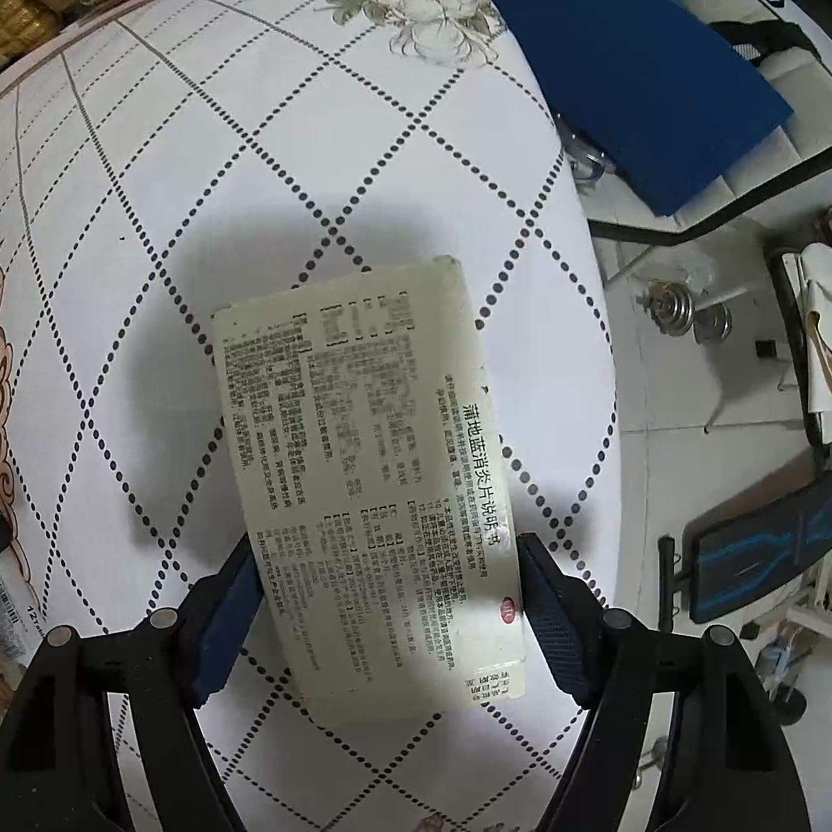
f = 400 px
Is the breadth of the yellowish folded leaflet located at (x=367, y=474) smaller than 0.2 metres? yep
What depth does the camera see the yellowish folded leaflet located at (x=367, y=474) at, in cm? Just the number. 10.5
